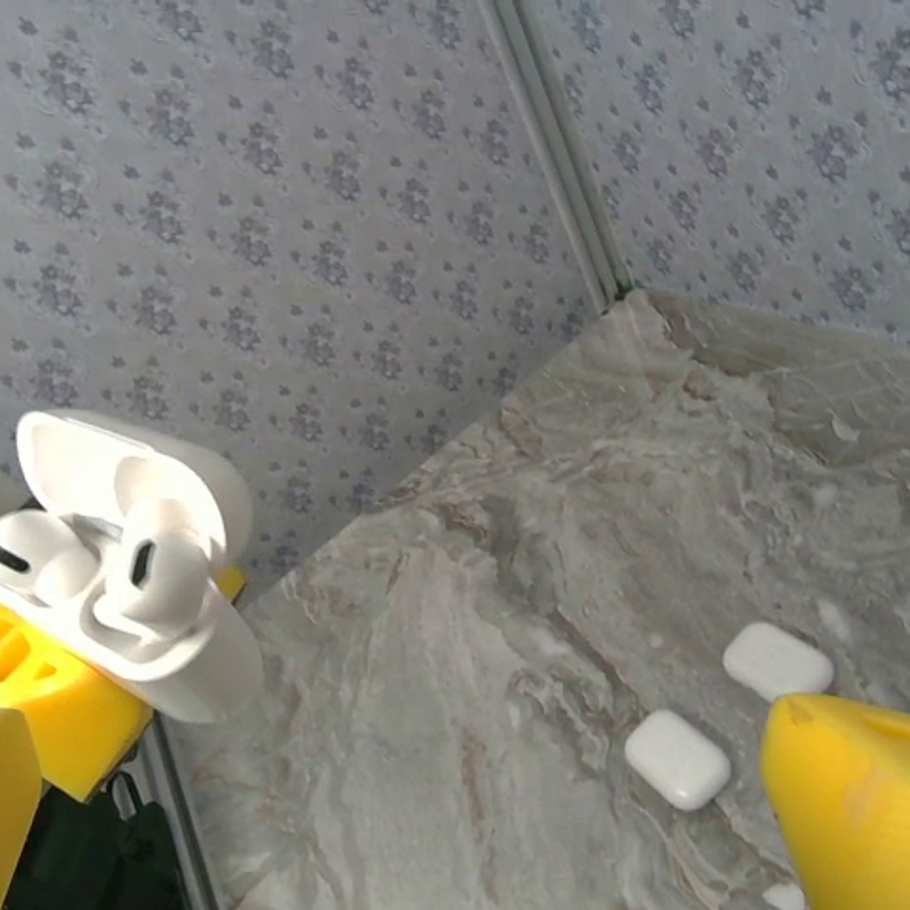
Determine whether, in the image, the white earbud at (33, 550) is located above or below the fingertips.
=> In the image, the white earbud at (33, 550) is above the fingertips.
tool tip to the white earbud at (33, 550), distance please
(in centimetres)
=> The white earbud at (33, 550) is 8.3 centimeters away.
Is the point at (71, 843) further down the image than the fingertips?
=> Yes.
